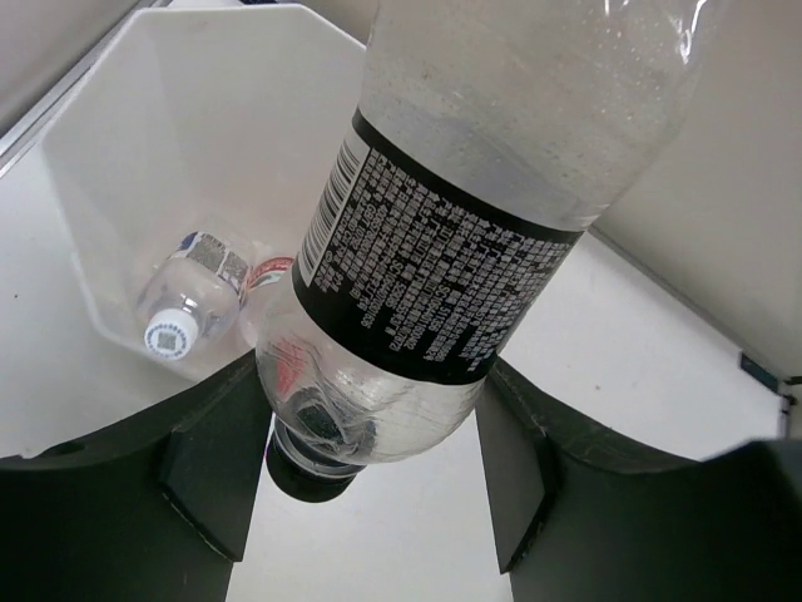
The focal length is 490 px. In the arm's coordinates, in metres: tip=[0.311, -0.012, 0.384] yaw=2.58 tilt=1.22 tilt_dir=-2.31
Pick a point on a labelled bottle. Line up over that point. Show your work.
Labelled bottle: at (202, 314)
Spot straight below the gripper: (373, 361)
Error right in the picture ≈ -0.035 m
Error up in the picture ≈ 0.068 m
Picture right, in the arm's axes = (cos(yaw), sin(yaw)) = (cos(2.58), sin(2.58)) = (-0.846, 0.533)
Picture up, in the arm's axes = (-sin(yaw), cos(yaw)) = (-0.533, -0.846)
Move = error right · picture right + error up · picture up = -0.035 · (-0.846, 0.533) + 0.068 · (-0.533, -0.846) = (-0.007, -0.076) m
Goal = tip + move = (0.311, -0.012) + (-0.007, -0.076) = (0.304, -0.088) m
Distance to move = √((-0.007)² + (-0.076)²) = 0.076 m
Lined up to begin with (within 0.02 m)? 0.076 ≥ 0.02, so no
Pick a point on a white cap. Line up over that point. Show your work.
White cap: at (171, 332)
Spot straight below the gripper: (373, 361)
Error right in the picture ≈ -0.055 m
Error up in the picture ≈ 0.044 m
Picture right, in the arm's axes = (cos(yaw), sin(yaw)) = (cos(2.58), sin(2.58)) = (-0.846, 0.533)
Picture up, in the arm's axes = (-sin(yaw), cos(yaw)) = (-0.533, -0.846)
Move = error right · picture right + error up · picture up = -0.055 · (-0.846, 0.533) + 0.044 · (-0.533, -0.846) = (0.023, -0.067) m
Goal = tip + move = (0.311, -0.012) + (0.023, -0.067) = (0.334, -0.079) m
Distance to move = √(0.023² + (-0.067)²) = 0.071 m
Lined up to begin with (within 0.02 m)? 0.071 ≥ 0.02, so no
